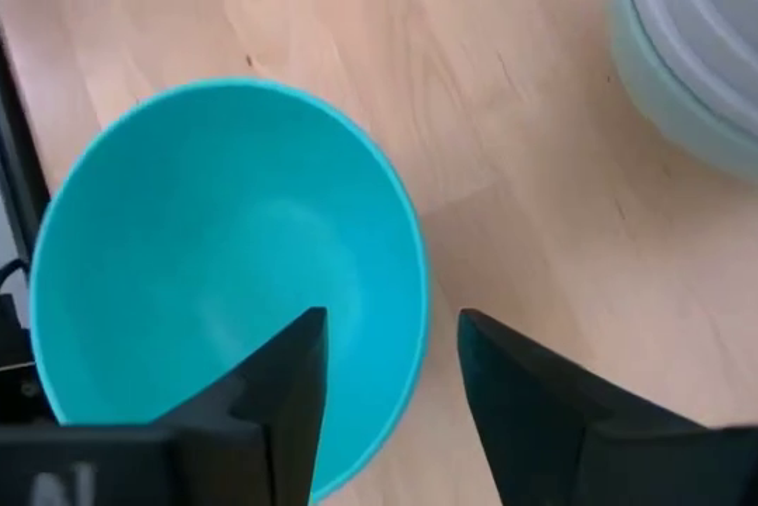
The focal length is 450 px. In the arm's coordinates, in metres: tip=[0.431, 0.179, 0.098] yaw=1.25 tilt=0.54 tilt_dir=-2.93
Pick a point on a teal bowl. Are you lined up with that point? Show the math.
Teal bowl: at (736, 152)
Where the gripper would land: (414, 325)
Gap right in the picture ≈ 0.093 m
Gap up in the picture ≈ 0.052 m
Picture right, in the arm's axes = (cos(yaw), sin(yaw)) = (cos(1.25), sin(1.25)) = (0.315, 0.949)
Picture up, in the arm's axes = (-sin(yaw), cos(yaw)) = (-0.949, 0.315)
Move = gap right * picture right + gap up * picture up = 0.093 * (0.315, 0.949) + 0.052 * (-0.949, 0.315) = (-0.020, 0.105) m
New position = tip + move = (0.431, 0.179) + (-0.020, 0.105) = (0.411, 0.284) m
Distance to move = sqrt((-0.020)^2 + 0.105^2) = 0.107 m
Lined up (within 0.02 m)? 0.107 >= 0.02, so no
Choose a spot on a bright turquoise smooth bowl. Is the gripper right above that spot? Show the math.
Bright turquoise smooth bowl: at (230, 219)
Where the gripper would land: (414, 325)
Gap right in the picture ≈ -0.089 m
Gap up in the picture ≈ 0.041 m
Picture right, in the arm's axes = (cos(yaw), sin(yaw)) = (cos(1.25), sin(1.25)) = (0.315, 0.949)
Picture up, in the arm's axes = (-sin(yaw), cos(yaw)) = (-0.949, 0.315)
Move = gap right * picture right + gap up * picture up = -0.089 * (0.315, 0.949) + 0.041 * (-0.949, 0.315) = (-0.067, -0.072) m
New position = tip + move = (0.431, 0.179) + (-0.067, -0.072) = (0.364, 0.107) m
Distance to move = sqrt((-0.067)^2 + (-0.072)^2) = 0.098 m
Lined up (within 0.02 m)? 0.098 >= 0.02, so no
